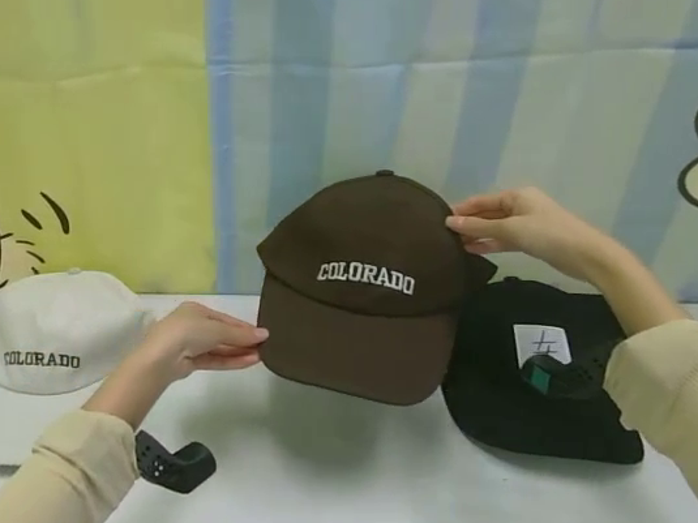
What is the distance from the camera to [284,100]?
23.00 inches

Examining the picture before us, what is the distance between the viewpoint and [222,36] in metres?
0.536

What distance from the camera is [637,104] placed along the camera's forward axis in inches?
26.53

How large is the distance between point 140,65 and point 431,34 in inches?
10.70

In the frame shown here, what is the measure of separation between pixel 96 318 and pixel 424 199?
330mm

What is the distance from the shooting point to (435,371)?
0.540 m

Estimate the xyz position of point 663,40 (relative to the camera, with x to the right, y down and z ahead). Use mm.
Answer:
(286, -231, 637)

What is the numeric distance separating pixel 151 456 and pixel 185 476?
0.026 metres

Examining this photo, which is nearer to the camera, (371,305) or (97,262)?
(371,305)

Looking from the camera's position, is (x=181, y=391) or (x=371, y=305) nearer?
(x=371, y=305)

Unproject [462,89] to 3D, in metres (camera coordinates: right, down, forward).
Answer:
(0.108, -0.186, 0.620)

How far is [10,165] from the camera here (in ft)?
1.928

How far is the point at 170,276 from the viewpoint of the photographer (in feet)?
2.348

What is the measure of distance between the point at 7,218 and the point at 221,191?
0.829 feet

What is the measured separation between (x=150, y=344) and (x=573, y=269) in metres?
0.310

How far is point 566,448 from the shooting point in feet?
2.123

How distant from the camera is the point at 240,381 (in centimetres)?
65.2

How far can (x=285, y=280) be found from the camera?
0.551 meters

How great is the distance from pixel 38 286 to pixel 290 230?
0.858 feet

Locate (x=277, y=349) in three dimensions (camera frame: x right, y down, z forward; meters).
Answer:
(-0.060, 0.082, 0.528)
